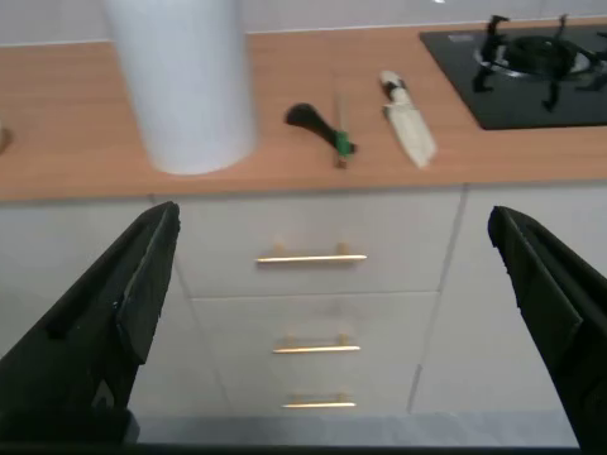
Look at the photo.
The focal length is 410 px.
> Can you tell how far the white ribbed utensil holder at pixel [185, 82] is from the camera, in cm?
~42.0 cm
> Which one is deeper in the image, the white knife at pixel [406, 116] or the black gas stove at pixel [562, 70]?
The black gas stove
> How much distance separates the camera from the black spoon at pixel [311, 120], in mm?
~546 mm
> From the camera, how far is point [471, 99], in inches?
~23.8 in
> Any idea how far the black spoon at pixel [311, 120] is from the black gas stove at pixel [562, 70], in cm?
~42.5 cm
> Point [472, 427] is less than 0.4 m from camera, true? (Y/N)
N
